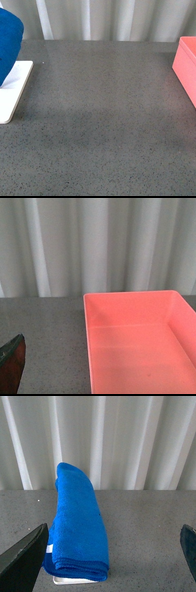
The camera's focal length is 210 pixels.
### Gripper needs to go left or right to reach the bin at x=145, y=355?
right

### In the approach direction, what's the distance between the fingertips and the bin at x=145, y=355? A rough figure will do.
0.28 m

### Operator here: in the gripper camera, should I jog up or down to aim at the bin at x=145, y=355?
down

